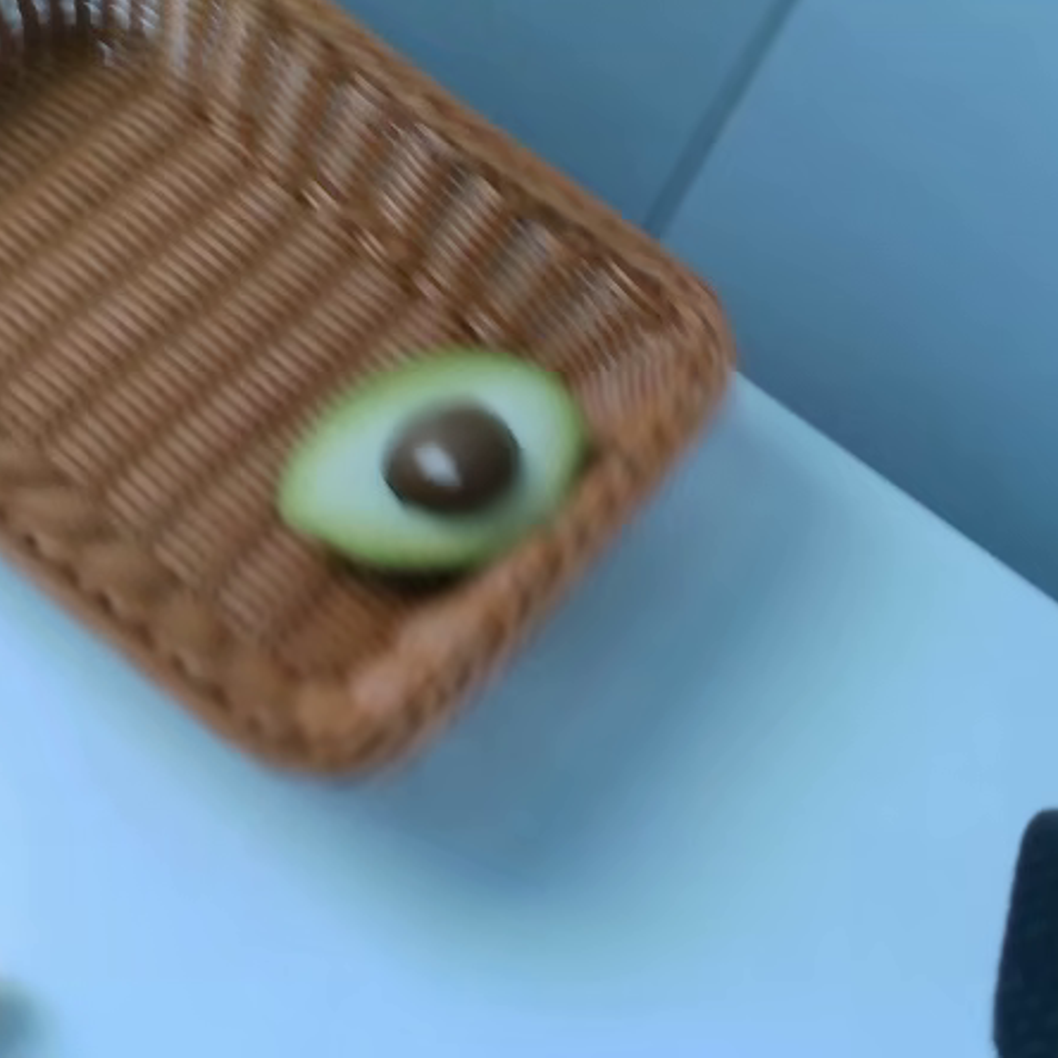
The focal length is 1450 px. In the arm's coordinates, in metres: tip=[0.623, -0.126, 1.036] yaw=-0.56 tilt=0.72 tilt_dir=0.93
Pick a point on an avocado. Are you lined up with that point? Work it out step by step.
Avocado: pixel (439, 461)
Where the gripper would land if lowered straight down: (287, 938)
Offset right in the image ~ 0.038 m
Offset up in the image ~ 0.124 m
Image right, in the arm's axes = (cos(yaw), sin(yaw)) = (cos(-0.56), sin(-0.56)) = (0.847, -0.531)
Image up, in the arm's axes = (-sin(yaw), cos(yaw)) = (0.531, 0.847)
Move = offset right * image right + offset up * image up = 0.038 * (0.847, -0.531) + 0.124 * (0.531, 0.847) = (0.098, 0.085) m
Target = tip + move = (0.623, -0.126) + (0.098, 0.085) = (0.721, -0.041) m
Distance to move = sqrt(0.098**2 + 0.085**2) = 0.130 m
Lined up (within 0.02 m)? 0.130 >= 0.02, so no
